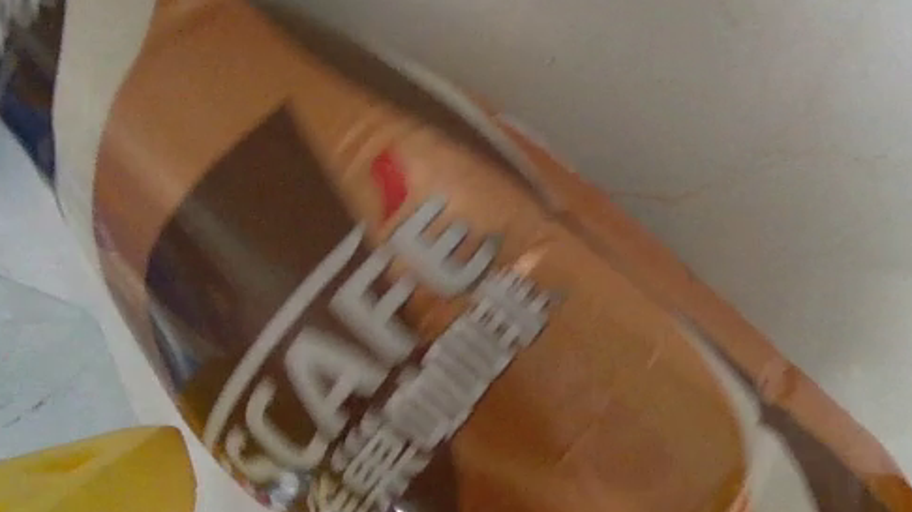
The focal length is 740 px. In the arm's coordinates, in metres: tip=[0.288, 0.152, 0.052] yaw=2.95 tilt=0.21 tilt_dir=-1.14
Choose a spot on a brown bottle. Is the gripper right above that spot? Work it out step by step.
Brown bottle: pixel (456, 370)
Where the gripper would land: (556, 466)
Offset right in the picture ≈ -0.009 m
Offset up in the picture ≈ 0.022 m
Picture right, in the arm's axes = (cos(yaw), sin(yaw)) = (cos(2.95), sin(2.95)) = (-0.982, 0.190)
Picture up, in the arm's axes = (-sin(yaw), cos(yaw)) = (-0.190, -0.982)
Move = offset right × picture right + offset up × picture up = -0.009 × (-0.982, 0.190) + 0.022 × (-0.190, -0.982) = (0.005, -0.023) m
Target = tip + move = (0.288, 0.152) + (0.005, -0.023) = (0.293, 0.129) m
Length of the move = √(0.005² + (-0.023)²) = 0.024 m
Lined up (within 0.02 m)? 0.024 ≥ 0.02, so no
